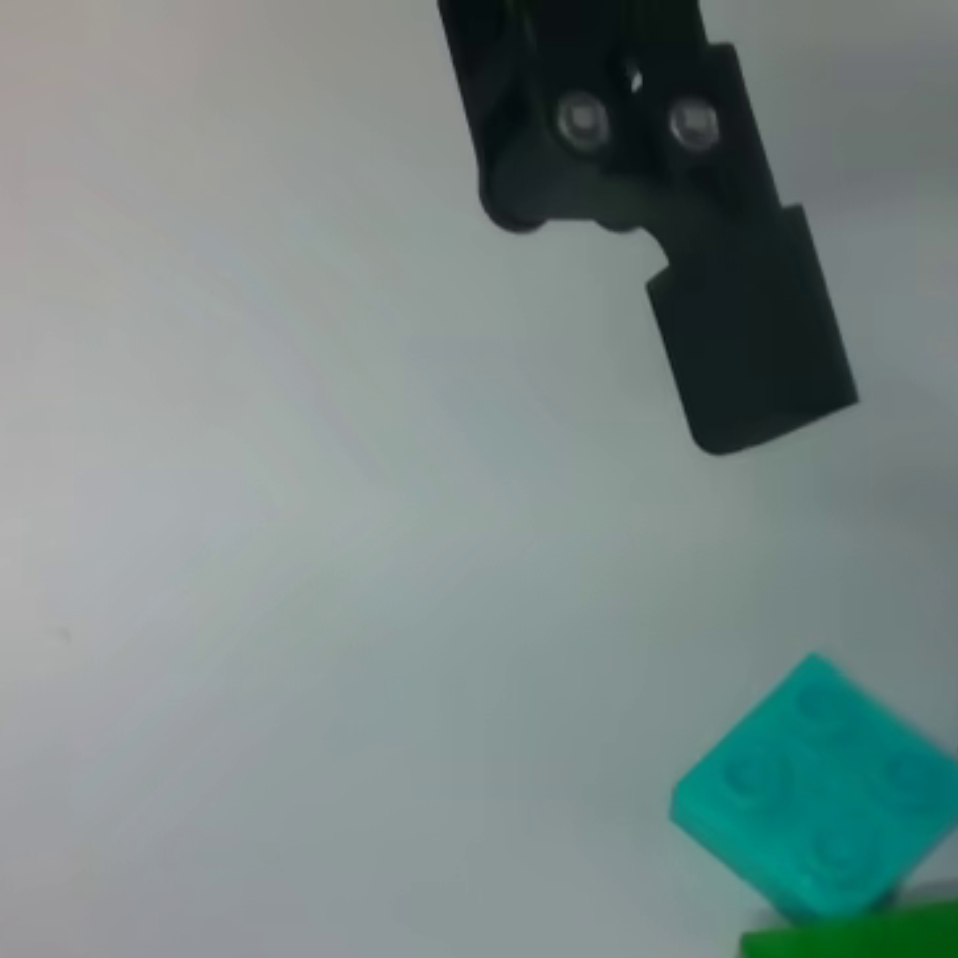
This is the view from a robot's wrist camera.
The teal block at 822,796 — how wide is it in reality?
Approximately 3.1 cm

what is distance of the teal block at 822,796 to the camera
Approximately 22.2 cm

